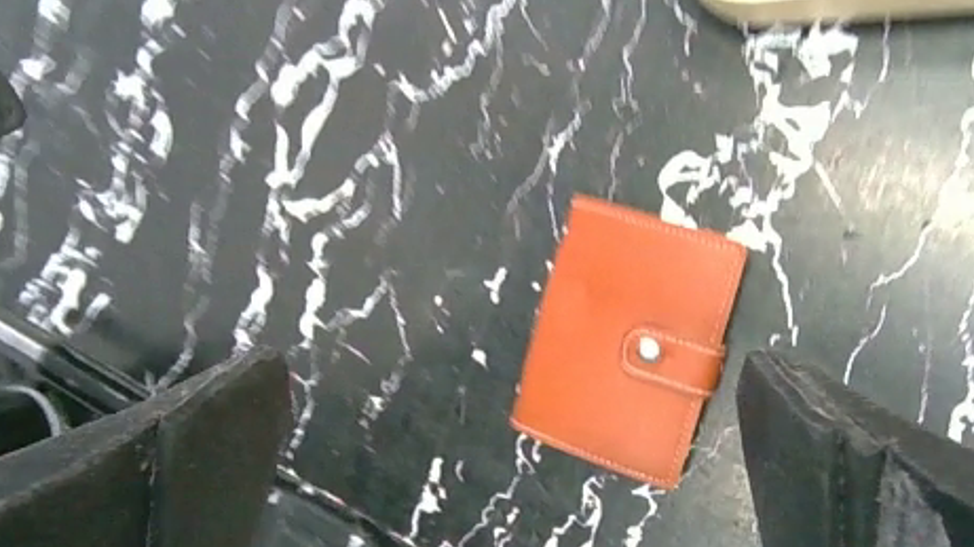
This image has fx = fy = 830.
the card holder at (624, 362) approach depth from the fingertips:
103 mm
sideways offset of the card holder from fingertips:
Right: 37 mm
